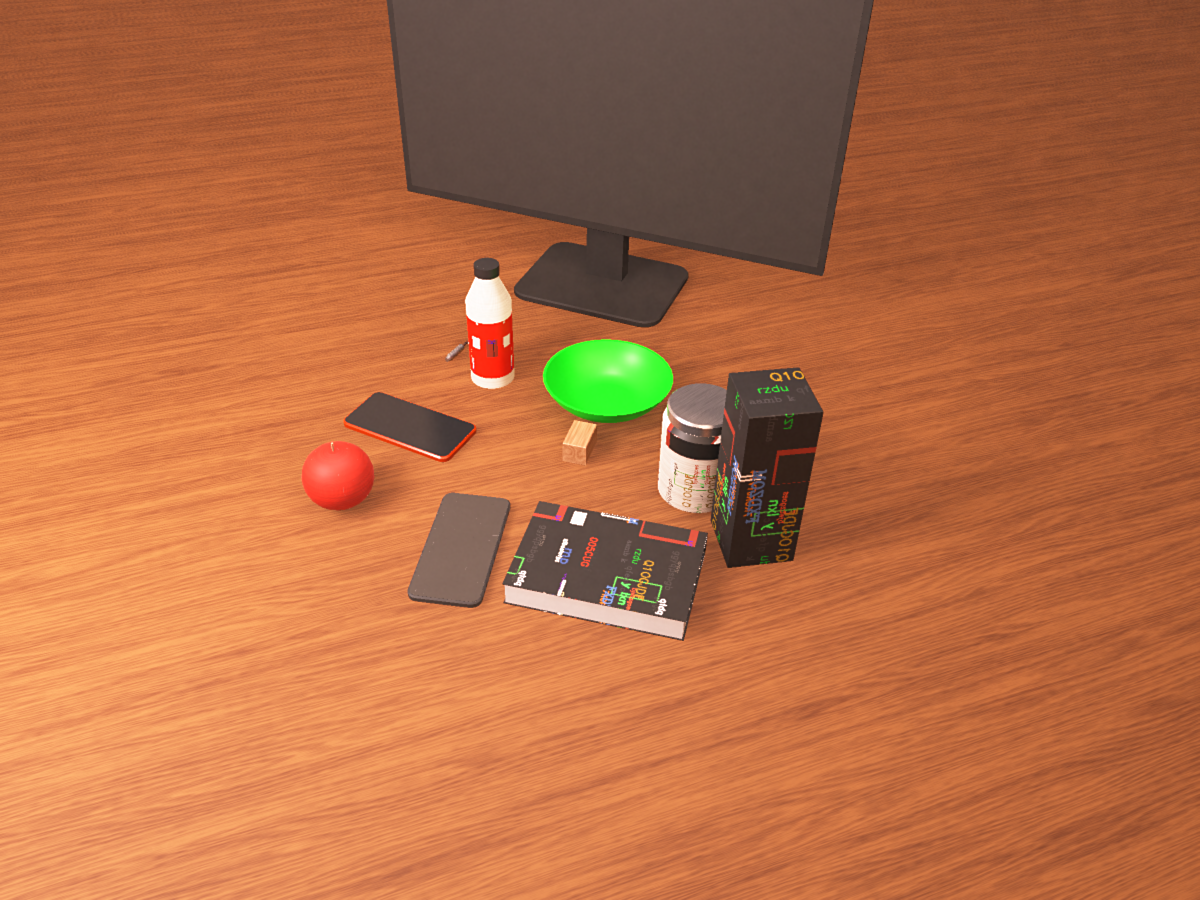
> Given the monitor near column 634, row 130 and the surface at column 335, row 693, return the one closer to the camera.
The surface at column 335, row 693
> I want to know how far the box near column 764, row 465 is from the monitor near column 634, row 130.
55.7 cm
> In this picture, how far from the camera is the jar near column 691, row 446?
103.2 cm
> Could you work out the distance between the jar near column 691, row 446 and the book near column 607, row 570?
15.5 cm
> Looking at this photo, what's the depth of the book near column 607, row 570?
99.0 cm
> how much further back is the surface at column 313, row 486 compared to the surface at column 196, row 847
25.6 cm
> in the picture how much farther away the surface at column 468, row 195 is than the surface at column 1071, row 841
63.9 cm
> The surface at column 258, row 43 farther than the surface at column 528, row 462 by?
107.3 cm
